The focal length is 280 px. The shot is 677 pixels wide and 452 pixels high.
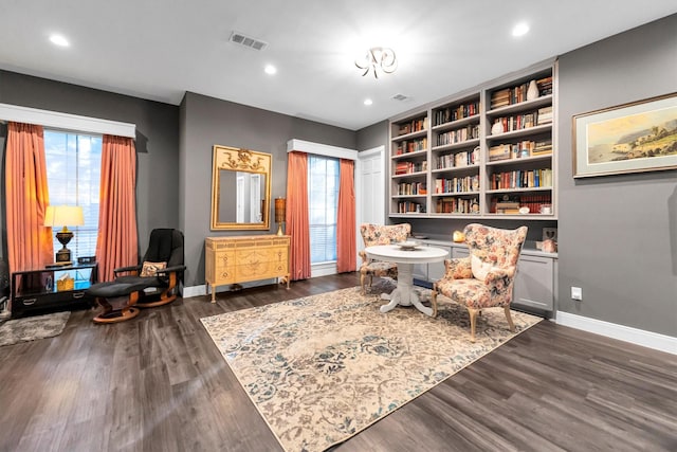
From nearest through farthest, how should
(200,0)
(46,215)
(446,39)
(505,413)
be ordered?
1. (505,413)
2. (200,0)
3. (446,39)
4. (46,215)

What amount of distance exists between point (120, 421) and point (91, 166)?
11.8 ft

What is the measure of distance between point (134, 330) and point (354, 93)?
386 cm

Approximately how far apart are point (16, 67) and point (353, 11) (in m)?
3.91

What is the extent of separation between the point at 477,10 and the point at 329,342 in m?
3.09

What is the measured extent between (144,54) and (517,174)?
4.49m

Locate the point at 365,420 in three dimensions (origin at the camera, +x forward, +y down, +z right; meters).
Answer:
(1.59, 1.10, 0.15)

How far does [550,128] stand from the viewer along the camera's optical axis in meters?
3.23

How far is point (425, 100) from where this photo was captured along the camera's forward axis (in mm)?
4230

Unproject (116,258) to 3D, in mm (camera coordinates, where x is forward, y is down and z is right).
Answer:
(3832, 446, -3017)

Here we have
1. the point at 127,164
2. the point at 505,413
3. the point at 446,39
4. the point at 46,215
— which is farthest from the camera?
the point at 127,164

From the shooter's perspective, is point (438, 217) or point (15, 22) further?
point (438, 217)

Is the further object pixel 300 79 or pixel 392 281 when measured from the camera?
pixel 392 281

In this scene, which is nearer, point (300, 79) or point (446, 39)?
point (446, 39)

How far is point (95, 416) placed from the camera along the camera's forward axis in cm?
161

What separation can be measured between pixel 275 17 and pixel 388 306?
10.2 ft

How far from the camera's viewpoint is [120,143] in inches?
152

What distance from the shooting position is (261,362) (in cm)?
220

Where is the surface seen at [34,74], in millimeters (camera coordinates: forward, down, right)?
(3389, -1821, -3662)

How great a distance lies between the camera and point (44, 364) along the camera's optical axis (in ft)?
7.07

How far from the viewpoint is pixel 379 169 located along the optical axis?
5320mm

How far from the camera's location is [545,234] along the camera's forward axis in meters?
3.39

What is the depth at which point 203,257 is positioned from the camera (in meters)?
4.08
